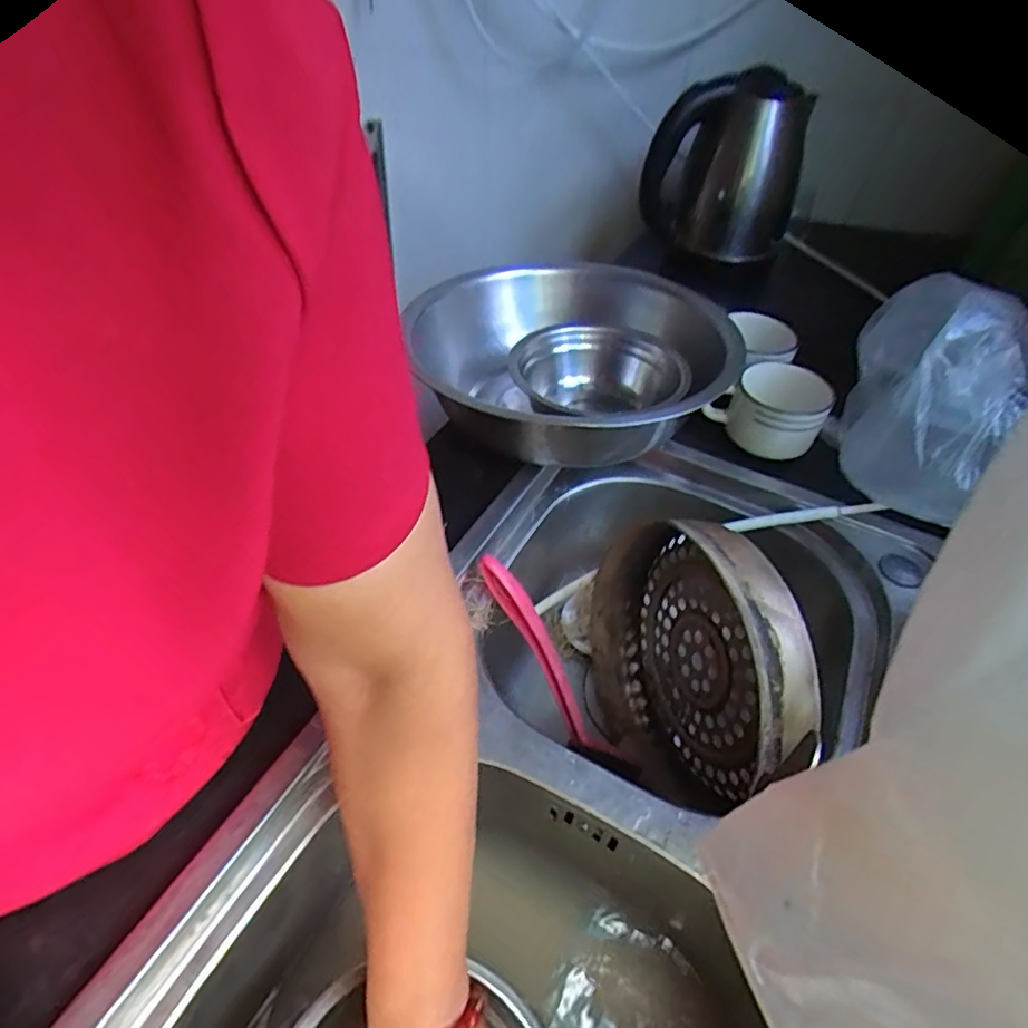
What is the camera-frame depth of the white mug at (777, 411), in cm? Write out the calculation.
Edges: (813, 371), (739, 448)
Real span across the line of sight ≈ 10.1 cm
Span in the image = √((813 - 739)² + (448 - 371)²) = 107 px
Focal length ≈ 620 px
Depth = focal length · real span / span in the image = 620 · 10.1 / 107 = 58.5 cm
